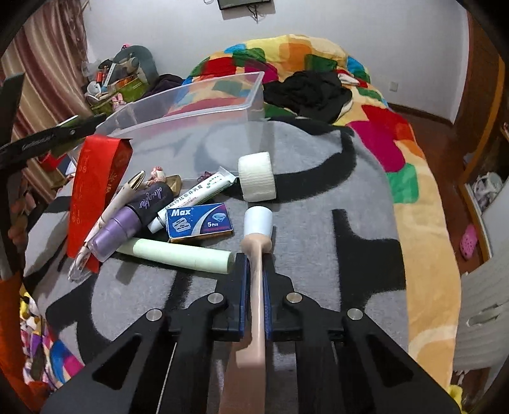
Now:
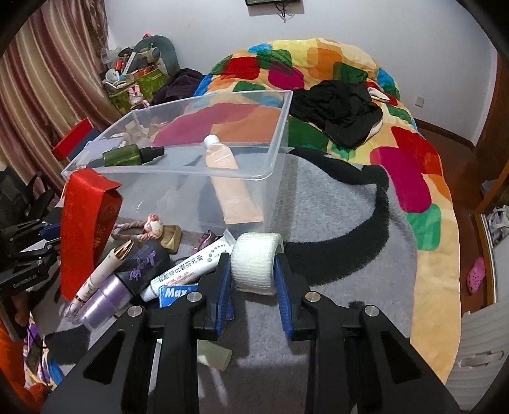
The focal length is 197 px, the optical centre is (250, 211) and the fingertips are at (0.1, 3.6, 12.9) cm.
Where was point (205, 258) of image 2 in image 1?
[204, 186]
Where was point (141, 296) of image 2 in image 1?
[148, 227]
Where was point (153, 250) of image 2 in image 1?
[159, 187]
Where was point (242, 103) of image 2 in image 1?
[222, 97]
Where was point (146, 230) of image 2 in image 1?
[152, 176]
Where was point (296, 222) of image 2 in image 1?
[276, 162]
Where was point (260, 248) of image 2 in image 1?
[257, 161]
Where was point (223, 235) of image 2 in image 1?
[218, 171]
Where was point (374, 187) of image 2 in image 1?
[338, 132]
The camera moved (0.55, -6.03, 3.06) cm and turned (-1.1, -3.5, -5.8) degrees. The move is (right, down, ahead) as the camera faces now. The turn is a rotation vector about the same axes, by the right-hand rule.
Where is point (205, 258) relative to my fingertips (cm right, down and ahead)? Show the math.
Same point in image 1: (204, 186)
Lens distortion: small
Without the rotation = (204, 186) rotated by (1.1, 3.5, 5.8) degrees = (219, 179)
Shift in y = 179 - 258 = -79 px
Pixels from centre = 179 - 211 = -32 px
Depth = (focal length × move down - pixels from centre × move ahead) / shift = (197 × (-6.03) - (-32) × 3.06) / (-79) = (-1187.91 - (-97.92)) / (-79) = -1089.99 / (-79) = 13.8 cm
Right of the camera ≈ -3.3 cm
Down from the camera ≈ 3.4 cm
Offset = (right, down, depth) - fingertips = (-3.3, 3.4, 13.8) - (0.1, 3.6, 12.9) = (-3.4, -0.2, 0.9) cm
Would closing now pinch that exact spot? maybe
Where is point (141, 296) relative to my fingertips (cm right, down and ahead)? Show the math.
Same point in image 1: (148, 227)
Lens distortion: too large to triangulate
Depth by eye ≈ 12.0 cm
Right of the camera ≈ -8.1 cm
Down from the camera ≈ 6.2 cm
Offset = (right, down, depth) - fingertips = (-8.1, 6.2, 12.0) - (0.1, 3.6, 12.9) = (-8.2, 2.6, -0.9) cm
Would closing now pinch that exact spot? no
